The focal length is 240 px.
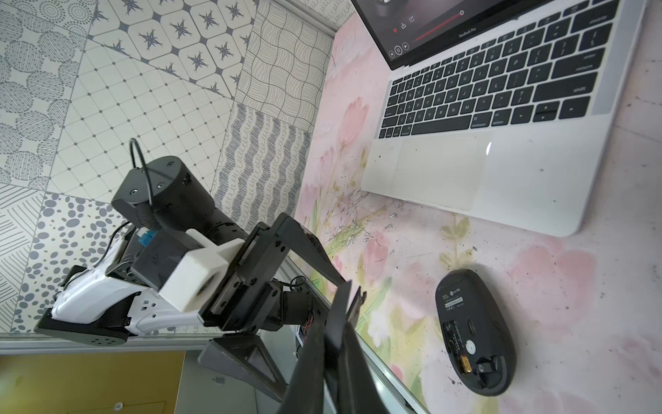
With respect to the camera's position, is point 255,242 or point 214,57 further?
point 214,57

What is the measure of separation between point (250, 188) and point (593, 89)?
28.92 inches

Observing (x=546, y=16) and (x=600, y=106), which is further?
(x=546, y=16)

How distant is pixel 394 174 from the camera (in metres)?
0.377

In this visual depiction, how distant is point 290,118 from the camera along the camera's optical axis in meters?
0.785

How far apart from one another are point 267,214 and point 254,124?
10.81 inches

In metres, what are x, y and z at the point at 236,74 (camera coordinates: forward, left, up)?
(0.695, 0.283, 0.373)

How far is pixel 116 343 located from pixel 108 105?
51.7 cm

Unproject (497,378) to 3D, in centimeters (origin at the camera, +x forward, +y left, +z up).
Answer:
(19.3, -13.3, -12.8)

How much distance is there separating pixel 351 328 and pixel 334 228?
1.456 feet

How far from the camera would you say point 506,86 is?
251mm

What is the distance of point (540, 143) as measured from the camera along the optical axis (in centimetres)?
21.3

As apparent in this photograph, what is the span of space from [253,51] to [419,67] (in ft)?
1.843

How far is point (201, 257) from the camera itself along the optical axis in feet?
0.503

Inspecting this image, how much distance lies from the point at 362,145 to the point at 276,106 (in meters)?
0.407

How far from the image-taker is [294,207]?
831 mm

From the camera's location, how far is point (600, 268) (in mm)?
176

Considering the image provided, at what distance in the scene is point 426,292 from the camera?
29.7cm

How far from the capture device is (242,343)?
9.03 inches

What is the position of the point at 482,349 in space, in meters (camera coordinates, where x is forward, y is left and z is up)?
(0.203, -0.128, -0.112)

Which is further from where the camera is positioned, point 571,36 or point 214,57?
point 214,57

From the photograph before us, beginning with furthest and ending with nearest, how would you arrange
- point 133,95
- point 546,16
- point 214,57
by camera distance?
1. point 214,57
2. point 133,95
3. point 546,16

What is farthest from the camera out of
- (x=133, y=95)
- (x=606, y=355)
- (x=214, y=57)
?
(x=214, y=57)
